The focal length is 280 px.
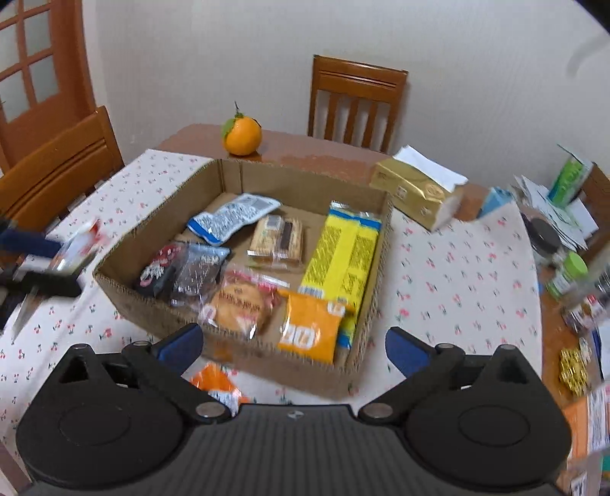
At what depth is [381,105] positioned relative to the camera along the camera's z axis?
999 millimetres

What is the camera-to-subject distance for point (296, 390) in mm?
241

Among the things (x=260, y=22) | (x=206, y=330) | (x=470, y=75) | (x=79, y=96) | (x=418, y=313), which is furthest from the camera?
(x=79, y=96)

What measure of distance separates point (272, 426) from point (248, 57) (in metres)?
1.40

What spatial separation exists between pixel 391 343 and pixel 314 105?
3.790ft

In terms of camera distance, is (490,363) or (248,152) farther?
(248,152)

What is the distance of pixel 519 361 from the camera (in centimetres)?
6.6

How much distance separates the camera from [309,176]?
36.4cm

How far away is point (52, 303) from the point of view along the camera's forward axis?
10.85 inches

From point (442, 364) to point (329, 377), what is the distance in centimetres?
12.7

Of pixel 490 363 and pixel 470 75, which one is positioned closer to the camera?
pixel 490 363

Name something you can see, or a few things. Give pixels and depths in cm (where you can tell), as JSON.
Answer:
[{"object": "shallow cardboard box", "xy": [180, 209], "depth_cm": 33.6}, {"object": "gold ornament", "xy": [572, 370]}, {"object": "biscuit pack", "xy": [276, 239], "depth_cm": 32.2}, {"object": "orange packet", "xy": [309, 328], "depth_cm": 23.1}, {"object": "blue-white pouch", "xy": [229, 218], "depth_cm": 35.1}]

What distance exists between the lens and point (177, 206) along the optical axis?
329mm

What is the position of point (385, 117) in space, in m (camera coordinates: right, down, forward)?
(0.377, -0.599, 1.030)

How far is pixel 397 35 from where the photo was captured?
31.04 inches

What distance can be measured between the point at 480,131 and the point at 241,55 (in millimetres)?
1120

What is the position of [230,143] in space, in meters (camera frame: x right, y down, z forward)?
(-0.124, -0.224, 0.498)

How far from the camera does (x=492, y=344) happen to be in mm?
272
